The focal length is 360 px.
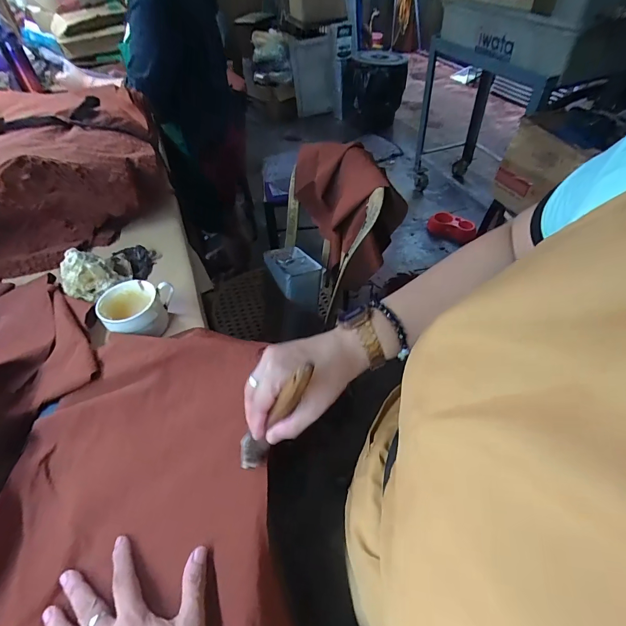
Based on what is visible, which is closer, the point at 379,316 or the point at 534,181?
the point at 379,316

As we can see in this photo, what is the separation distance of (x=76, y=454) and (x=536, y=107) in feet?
4.734

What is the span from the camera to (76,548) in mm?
350

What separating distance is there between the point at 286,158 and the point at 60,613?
1.316 meters

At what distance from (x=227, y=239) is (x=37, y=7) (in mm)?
1006

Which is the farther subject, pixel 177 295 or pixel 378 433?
pixel 177 295

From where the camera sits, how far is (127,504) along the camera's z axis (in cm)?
37.9

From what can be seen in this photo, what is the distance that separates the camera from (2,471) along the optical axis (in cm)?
42.2

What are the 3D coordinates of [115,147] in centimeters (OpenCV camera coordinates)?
(-38.4, -32.3, 69.9)

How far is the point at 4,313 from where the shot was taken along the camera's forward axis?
57.1 centimetres

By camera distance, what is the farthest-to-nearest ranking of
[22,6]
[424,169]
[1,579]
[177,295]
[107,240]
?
[424,169] → [22,6] → [107,240] → [177,295] → [1,579]

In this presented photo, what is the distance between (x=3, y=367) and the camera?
478mm

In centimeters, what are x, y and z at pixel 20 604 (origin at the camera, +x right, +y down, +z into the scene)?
(-25.7, 25.6, 31.5)

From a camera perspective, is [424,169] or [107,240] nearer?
[107,240]

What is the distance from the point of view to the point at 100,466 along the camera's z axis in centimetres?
40.3

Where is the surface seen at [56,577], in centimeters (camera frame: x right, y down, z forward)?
(-23.8, 24.4, 33.2)

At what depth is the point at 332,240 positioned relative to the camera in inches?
40.33

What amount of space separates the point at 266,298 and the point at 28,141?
25.86 inches

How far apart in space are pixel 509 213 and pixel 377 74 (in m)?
1.543

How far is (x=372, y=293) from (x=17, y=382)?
1.276 meters

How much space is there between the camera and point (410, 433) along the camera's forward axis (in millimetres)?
213

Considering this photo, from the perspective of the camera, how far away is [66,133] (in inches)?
27.45

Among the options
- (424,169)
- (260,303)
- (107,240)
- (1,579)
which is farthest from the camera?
(424,169)
